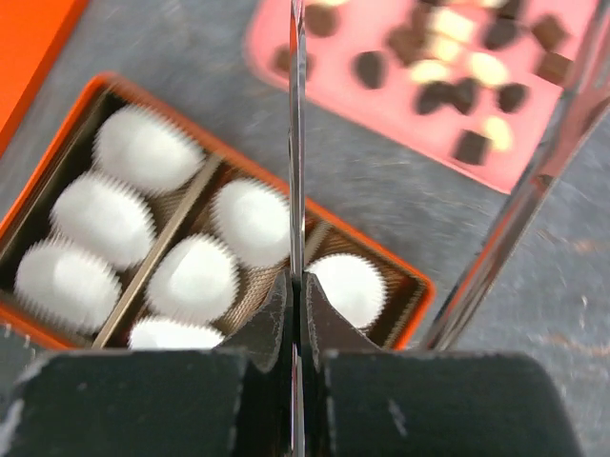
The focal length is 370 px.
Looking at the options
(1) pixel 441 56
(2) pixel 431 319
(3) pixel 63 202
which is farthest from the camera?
(2) pixel 431 319

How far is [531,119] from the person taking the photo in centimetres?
36.7

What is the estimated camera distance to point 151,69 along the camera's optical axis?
0.336m

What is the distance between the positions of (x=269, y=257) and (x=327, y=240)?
2.06 inches

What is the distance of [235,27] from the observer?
1.119 feet

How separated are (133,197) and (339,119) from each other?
0.197 m

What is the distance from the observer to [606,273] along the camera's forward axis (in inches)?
15.02

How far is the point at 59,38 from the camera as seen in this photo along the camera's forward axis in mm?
325

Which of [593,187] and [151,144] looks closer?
[151,144]

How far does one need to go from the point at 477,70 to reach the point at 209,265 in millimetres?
305

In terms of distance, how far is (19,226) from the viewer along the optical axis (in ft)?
0.947

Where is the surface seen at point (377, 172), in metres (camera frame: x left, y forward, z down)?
(-0.071, 0.357, -0.054)

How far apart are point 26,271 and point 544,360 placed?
0.493 metres

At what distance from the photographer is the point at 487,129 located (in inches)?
14.01

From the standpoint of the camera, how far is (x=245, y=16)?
341 mm

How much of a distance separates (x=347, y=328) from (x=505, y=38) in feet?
1.240

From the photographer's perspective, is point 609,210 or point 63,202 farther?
point 609,210

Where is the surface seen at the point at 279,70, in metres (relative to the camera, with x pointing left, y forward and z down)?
(0.022, 0.343, -0.147)

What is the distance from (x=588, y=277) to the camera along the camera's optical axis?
380 mm

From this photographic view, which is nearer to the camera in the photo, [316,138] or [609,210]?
[316,138]

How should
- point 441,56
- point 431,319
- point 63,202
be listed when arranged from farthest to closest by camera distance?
point 431,319
point 441,56
point 63,202

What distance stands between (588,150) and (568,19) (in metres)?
0.131

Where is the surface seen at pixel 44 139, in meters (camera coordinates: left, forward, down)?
(0.233, 0.331, -0.081)
